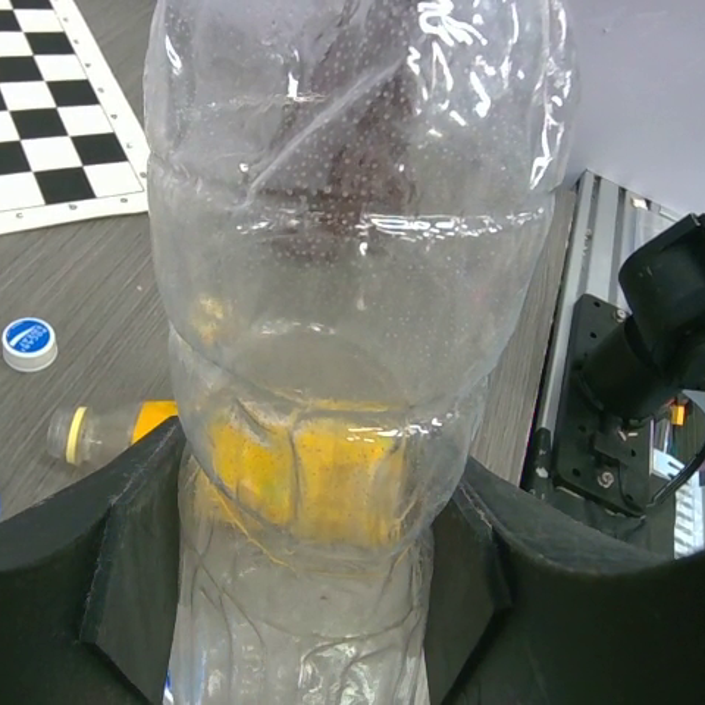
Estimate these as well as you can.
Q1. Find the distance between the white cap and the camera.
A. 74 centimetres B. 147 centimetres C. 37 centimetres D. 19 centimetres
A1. C

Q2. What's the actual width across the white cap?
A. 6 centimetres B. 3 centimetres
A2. B

